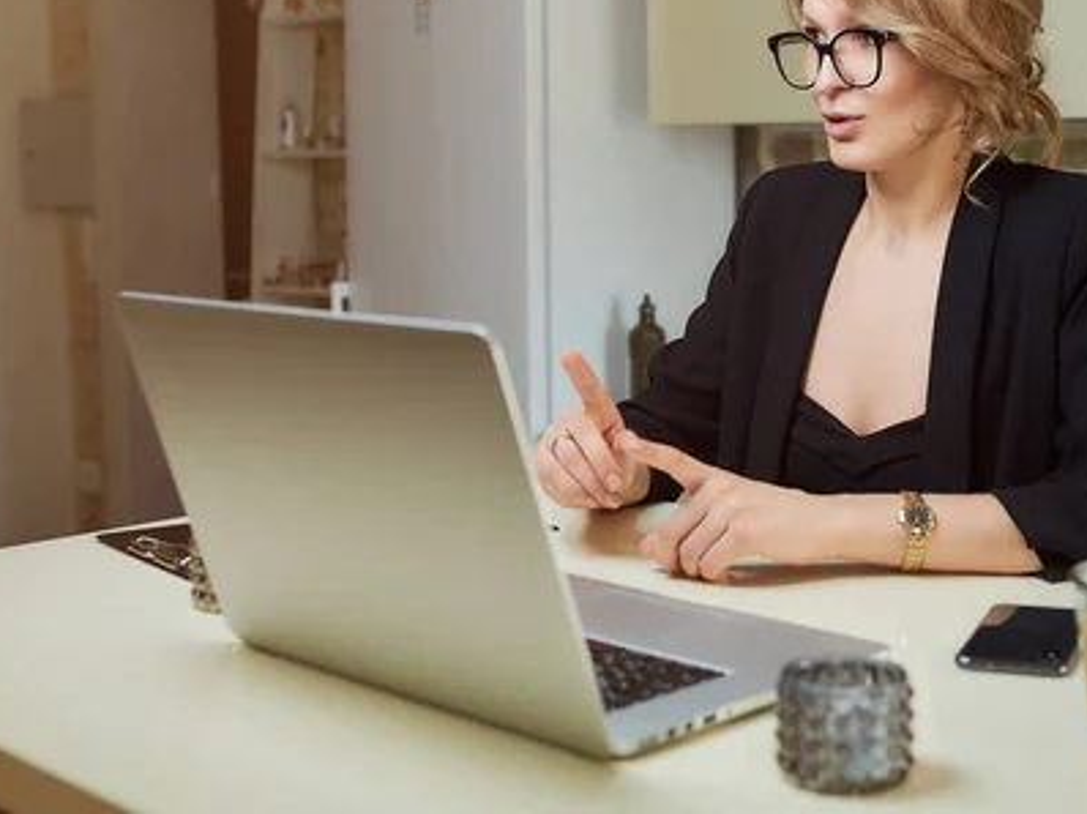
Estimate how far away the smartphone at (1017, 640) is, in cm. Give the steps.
Edges: (956, 656), (1076, 662)
Real size across the line of sight ~ 9.0 cm
Size in the image = sqrt((1076 - 956)**2 + (662 - 656)**2) = 120 px
Focal length ~ 1810 px
Distance = focal length * real size / size in the image = 1810 * 9.0 / 120 = 135.8 cm
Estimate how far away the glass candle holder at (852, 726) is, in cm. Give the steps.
Edges: (775, 727), (913, 727)
Real size across the line of sight ~ 8.3 cm
Size in the image = 913 - 775 = 138 px
Distance = focal length * real size / size in the image = 1810 * 8.3 / 138 = 108.9 cm
